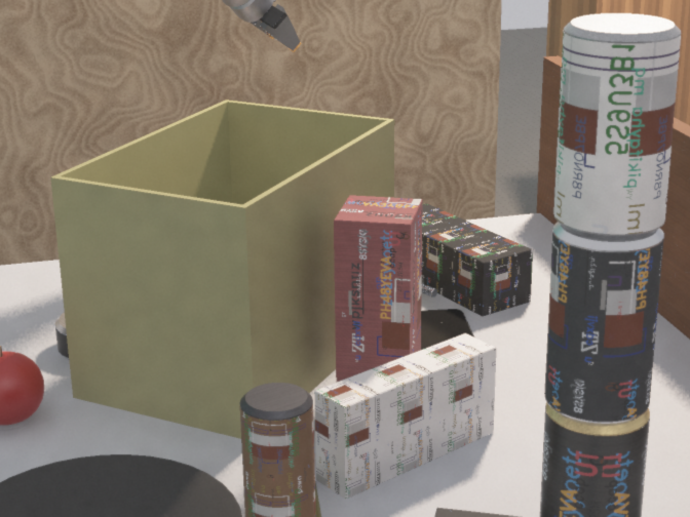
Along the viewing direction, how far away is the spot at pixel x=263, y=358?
111.3 cm
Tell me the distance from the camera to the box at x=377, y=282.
111.6 cm
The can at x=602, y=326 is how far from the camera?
75.9 cm
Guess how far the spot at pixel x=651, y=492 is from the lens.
104.0 cm
